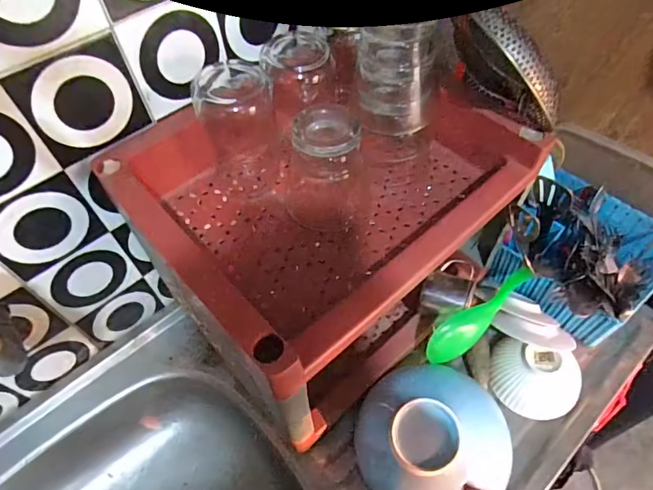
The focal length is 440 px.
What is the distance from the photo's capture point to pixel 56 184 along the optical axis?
0.423 meters

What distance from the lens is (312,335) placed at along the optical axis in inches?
14.86

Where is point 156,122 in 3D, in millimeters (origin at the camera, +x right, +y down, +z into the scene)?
(-175, -125, 450)

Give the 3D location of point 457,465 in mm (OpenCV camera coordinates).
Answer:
(130, 218, 431)

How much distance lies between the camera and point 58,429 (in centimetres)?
55.8

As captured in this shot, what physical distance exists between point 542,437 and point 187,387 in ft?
1.538

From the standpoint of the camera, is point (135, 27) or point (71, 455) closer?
point (135, 27)

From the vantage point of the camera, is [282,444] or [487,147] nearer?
[487,147]

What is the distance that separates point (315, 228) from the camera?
0.461 meters

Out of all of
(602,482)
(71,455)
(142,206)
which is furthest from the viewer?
(602,482)

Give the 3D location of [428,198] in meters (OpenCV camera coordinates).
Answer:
(0.110, -0.050, 0.473)

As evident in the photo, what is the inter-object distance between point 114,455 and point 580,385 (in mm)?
627

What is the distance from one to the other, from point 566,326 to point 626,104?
27.8cm

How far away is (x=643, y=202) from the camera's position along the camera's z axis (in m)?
0.518

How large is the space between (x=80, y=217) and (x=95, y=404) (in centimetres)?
27.4

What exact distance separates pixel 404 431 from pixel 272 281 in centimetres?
21.0

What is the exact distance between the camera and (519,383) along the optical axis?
53.7 cm

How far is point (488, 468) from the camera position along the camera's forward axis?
0.445 metres

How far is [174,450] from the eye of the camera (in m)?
0.628

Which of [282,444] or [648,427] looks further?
[648,427]

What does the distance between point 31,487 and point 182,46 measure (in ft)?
1.885

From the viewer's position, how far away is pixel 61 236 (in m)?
0.459

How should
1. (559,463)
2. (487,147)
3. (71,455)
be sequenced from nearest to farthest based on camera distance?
(487,147), (559,463), (71,455)
